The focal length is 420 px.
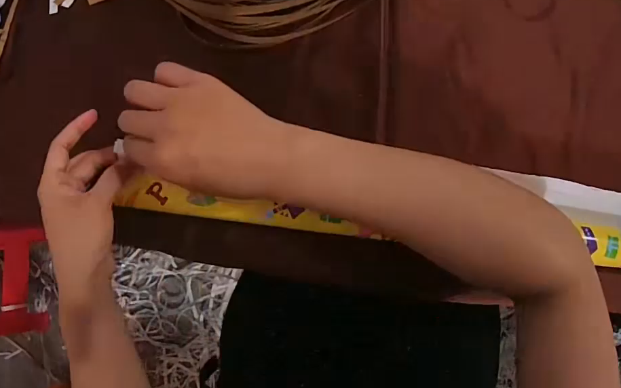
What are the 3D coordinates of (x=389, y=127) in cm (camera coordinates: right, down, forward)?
(6.6, -5.3, 33.5)

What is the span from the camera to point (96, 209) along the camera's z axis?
0.268 metres

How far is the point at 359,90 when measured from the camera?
0.336 meters

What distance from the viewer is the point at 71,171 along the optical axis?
29.4 centimetres

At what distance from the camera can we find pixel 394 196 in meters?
0.266

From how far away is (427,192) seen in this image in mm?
265

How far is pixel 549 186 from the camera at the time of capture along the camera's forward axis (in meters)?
0.302

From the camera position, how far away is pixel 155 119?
24.8 centimetres

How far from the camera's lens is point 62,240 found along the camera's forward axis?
0.259 metres

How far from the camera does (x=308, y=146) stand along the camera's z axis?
0.272 metres
